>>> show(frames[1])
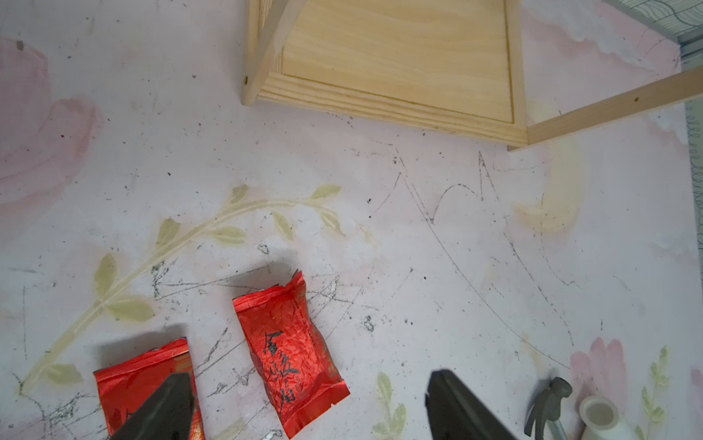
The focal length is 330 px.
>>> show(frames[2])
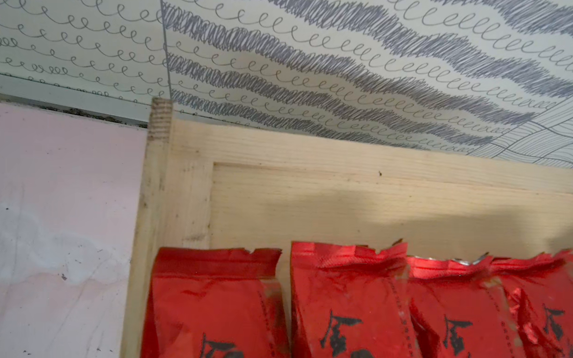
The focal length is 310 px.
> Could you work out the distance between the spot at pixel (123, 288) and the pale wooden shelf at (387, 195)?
26.9 centimetres
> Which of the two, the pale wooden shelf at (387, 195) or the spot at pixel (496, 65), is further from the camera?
The spot at pixel (496, 65)
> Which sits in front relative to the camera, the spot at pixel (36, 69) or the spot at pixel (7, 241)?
The spot at pixel (7, 241)
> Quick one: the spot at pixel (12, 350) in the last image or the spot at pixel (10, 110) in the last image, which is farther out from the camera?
The spot at pixel (10, 110) in the last image
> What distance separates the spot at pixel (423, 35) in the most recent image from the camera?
27.0 centimetres
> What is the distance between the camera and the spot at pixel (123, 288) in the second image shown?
30.7 centimetres
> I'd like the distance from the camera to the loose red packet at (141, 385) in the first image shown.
19.7 centimetres
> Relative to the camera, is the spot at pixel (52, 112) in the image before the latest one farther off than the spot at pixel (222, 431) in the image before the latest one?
No
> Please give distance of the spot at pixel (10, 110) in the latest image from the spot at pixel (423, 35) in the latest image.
40.8 centimetres
